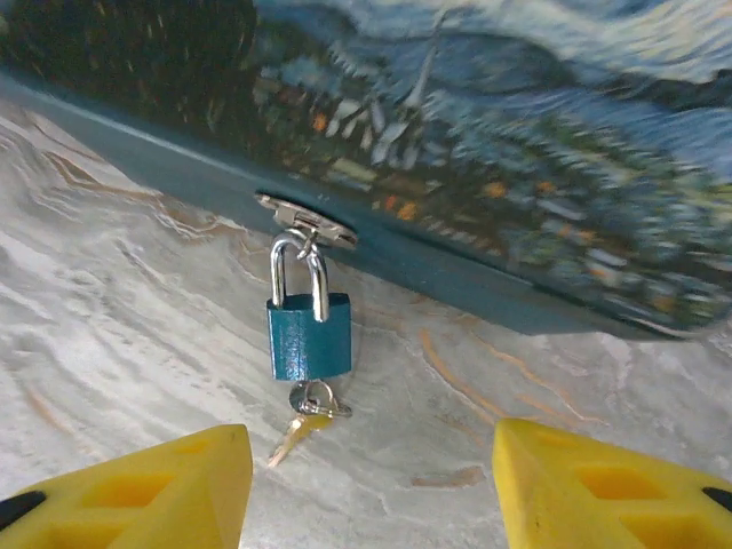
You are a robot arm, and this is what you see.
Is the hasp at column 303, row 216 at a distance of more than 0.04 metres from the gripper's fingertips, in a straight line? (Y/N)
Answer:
Y
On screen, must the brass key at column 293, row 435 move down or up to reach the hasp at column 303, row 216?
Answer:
up
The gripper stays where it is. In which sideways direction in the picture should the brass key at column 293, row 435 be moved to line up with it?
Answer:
right
